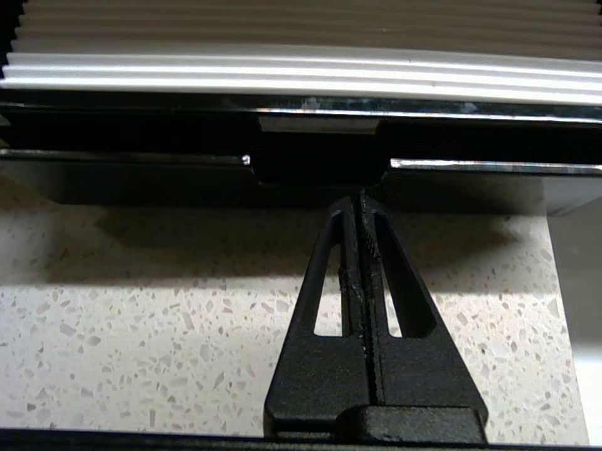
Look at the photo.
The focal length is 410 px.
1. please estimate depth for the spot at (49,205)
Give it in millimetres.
about 188 millimetres
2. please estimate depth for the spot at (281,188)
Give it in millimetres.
about 152 millimetres
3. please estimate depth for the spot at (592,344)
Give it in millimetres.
about 294 millimetres
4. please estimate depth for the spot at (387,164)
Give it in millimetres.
about 137 millimetres
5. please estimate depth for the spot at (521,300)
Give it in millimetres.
about 175 millimetres
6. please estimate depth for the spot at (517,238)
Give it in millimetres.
about 185 millimetres
